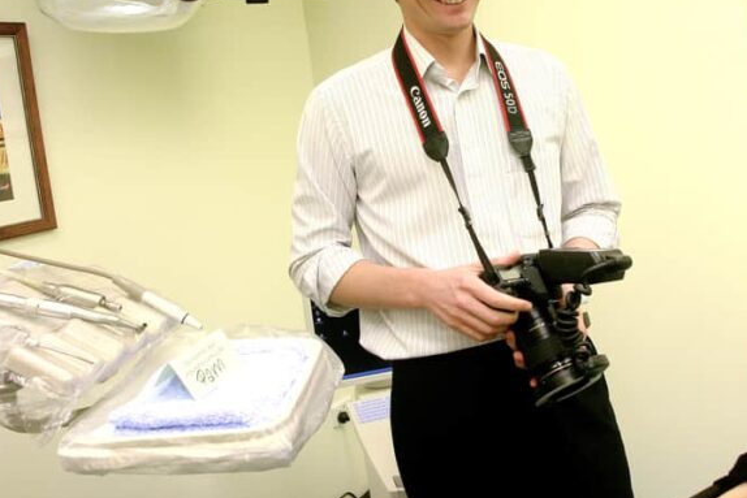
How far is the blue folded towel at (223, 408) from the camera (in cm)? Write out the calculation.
Edge pixels: (114, 412), (293, 403)
Real size ≈ 22.0 cm
Size in pixels = √((293 - 114)² + (412 - 403)²) = 179 px
Focal length ≈ 720 px
Depth = focal length × real size / size in pixels = 720 × 22.0 / 179 = 88.5 cm
